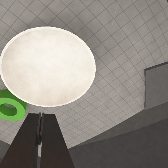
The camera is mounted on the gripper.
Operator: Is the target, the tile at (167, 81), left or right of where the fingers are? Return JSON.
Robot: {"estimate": "right"}
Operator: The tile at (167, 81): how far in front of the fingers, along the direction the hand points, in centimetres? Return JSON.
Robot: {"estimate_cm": 11.3}
